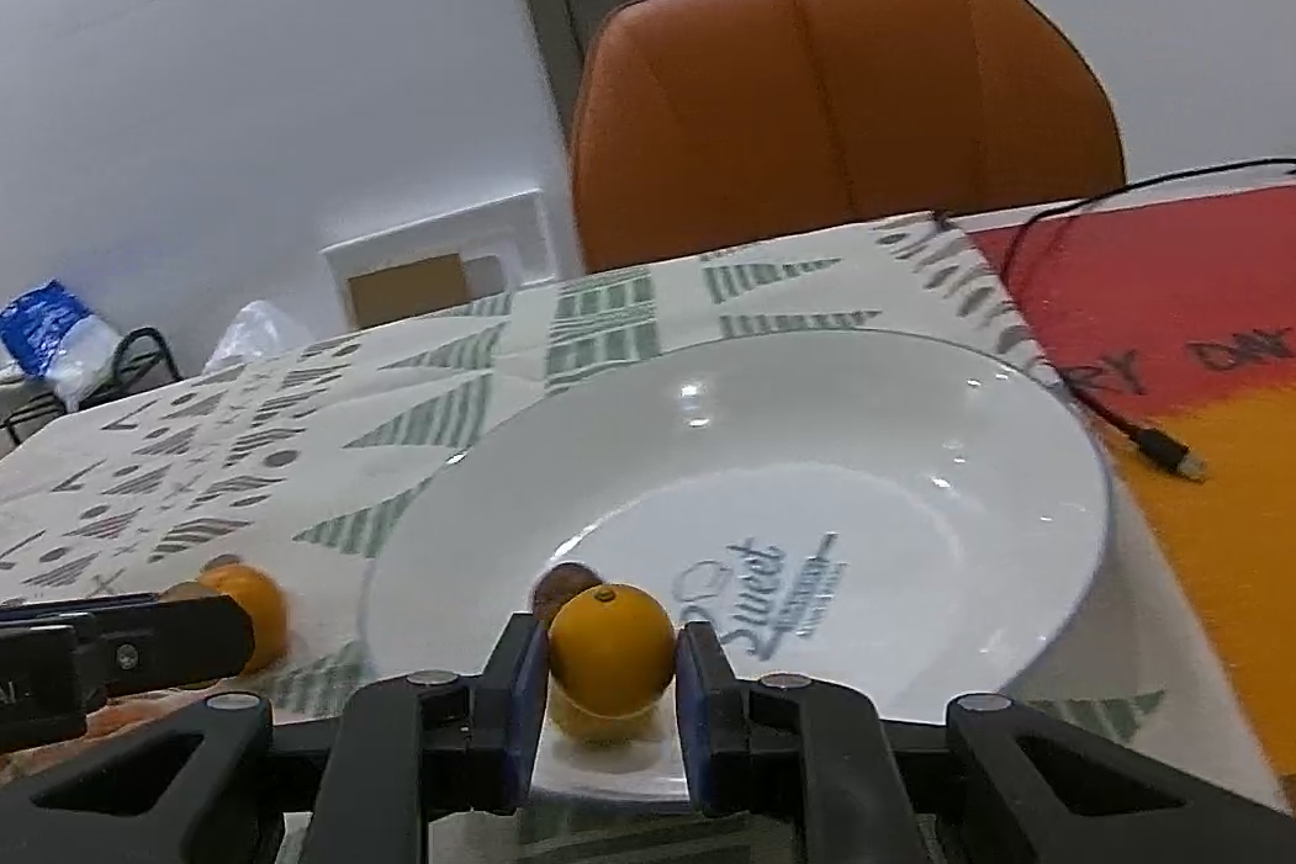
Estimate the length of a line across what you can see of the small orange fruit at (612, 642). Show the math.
Actual size ≈ 2.1 cm
Endpoints: (612, 584), (612, 717)
Size in the image = 717 - 584 = 133 px
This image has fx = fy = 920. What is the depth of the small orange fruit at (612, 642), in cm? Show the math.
Depth = focal length · actual size / size in the image = 920 · 2.1 / 133 = 14.5 cm
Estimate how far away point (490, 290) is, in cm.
181.1
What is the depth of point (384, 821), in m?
0.067
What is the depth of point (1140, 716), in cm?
18.3
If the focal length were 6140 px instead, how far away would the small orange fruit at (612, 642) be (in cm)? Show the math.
Depth = focal length · actual size / size in the image = 6140 · 2.1 / 133 = 96.9 cm
